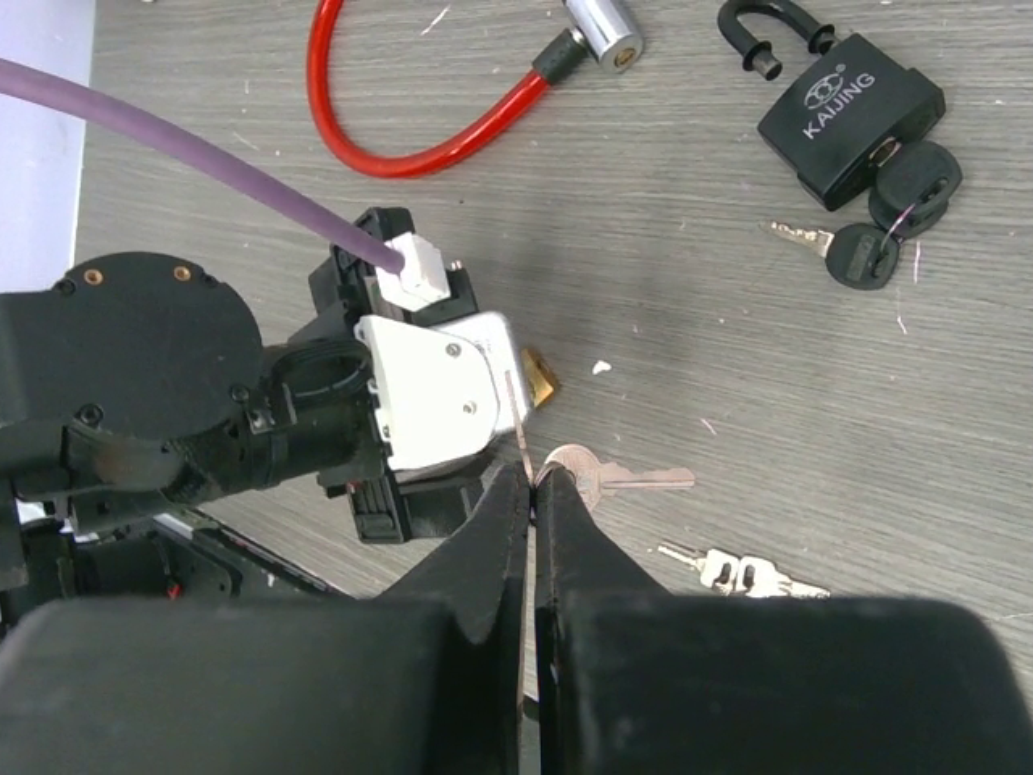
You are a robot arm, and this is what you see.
1. Identify the key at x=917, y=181 and give its position relative to the camera as x, y, z in inches, using the axes x forward, y left, z up.
(10.5, -5.6, 3.2)
2. With axes x forward, y left, z up, give the vector in inches that goes from the camera to the black padlock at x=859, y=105.
(10.7, -4.9, 4.5)
